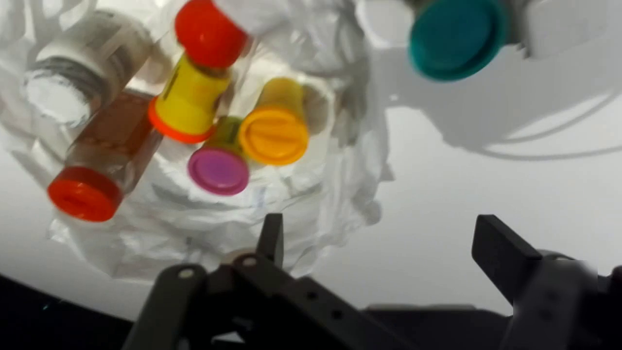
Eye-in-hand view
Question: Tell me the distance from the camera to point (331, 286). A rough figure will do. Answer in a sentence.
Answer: It's about 56 centimetres away.

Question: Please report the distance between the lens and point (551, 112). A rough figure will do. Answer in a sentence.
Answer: It's about 29 centimetres away.

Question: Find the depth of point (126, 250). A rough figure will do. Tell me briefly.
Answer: 33 centimetres, roughly.

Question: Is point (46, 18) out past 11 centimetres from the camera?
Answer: yes

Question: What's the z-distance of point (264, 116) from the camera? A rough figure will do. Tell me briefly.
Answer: Somewhere near 25 centimetres.

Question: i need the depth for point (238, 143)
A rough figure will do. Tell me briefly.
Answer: Approximately 29 centimetres.

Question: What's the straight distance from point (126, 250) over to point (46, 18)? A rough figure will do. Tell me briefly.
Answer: Just about 20 centimetres.

